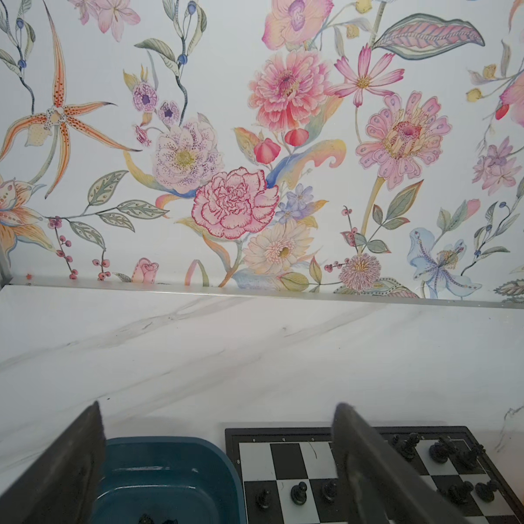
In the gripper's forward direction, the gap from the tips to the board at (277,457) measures 14 cm.
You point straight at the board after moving 7 cm right and 25 cm down.
